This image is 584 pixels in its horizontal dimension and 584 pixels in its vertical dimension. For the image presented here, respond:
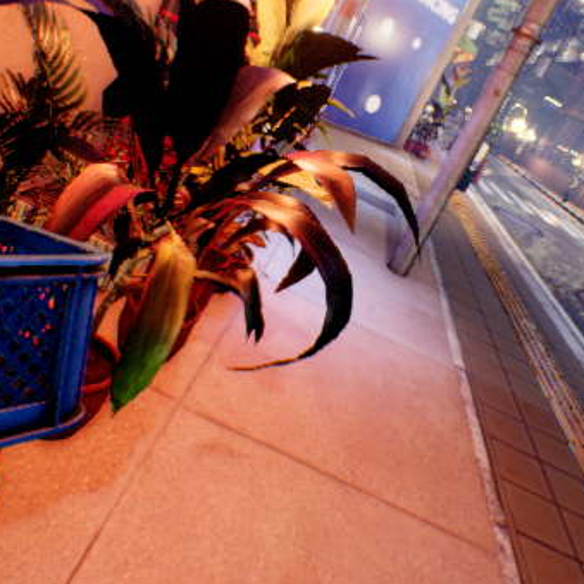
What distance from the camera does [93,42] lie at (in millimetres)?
2863

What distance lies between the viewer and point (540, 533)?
2.79 metres

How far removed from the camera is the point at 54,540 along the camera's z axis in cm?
182

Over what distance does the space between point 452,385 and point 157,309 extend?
264cm

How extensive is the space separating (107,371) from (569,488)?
2.63 m

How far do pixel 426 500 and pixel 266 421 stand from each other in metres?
0.80

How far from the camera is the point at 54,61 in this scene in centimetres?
191

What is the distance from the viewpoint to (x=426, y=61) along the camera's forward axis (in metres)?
11.6

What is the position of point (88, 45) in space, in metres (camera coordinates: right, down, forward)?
(-1.06, -1.31, 2.84)

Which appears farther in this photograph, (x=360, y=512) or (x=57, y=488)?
(x=360, y=512)

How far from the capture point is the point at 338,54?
2.18m

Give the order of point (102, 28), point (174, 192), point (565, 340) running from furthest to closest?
1. point (565, 340)
2. point (174, 192)
3. point (102, 28)

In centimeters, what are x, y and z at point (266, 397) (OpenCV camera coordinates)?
(-10, 47, 277)

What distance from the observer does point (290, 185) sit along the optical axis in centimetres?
219

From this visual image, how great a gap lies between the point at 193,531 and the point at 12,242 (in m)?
1.28

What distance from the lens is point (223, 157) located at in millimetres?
2280

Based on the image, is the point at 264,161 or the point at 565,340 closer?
the point at 264,161

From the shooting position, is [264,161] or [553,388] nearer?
[264,161]

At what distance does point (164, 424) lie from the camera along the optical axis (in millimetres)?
2358

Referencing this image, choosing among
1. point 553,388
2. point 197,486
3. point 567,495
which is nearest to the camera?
point 197,486

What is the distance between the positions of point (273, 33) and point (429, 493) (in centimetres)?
222

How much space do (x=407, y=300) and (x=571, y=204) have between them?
24.4 m

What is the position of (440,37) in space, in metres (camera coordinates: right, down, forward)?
(3.35, -5.75, 11.36)
